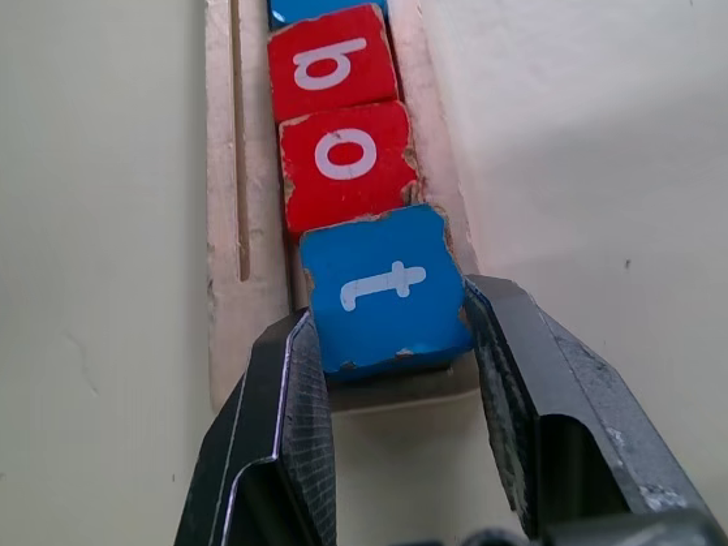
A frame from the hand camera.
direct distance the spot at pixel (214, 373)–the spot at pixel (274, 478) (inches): 2
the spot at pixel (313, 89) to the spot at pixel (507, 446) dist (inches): 4
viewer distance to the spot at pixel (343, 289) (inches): 4
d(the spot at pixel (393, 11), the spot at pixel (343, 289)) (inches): 3
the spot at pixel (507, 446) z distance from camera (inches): 3
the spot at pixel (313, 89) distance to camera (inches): 5
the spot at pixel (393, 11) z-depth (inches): 5
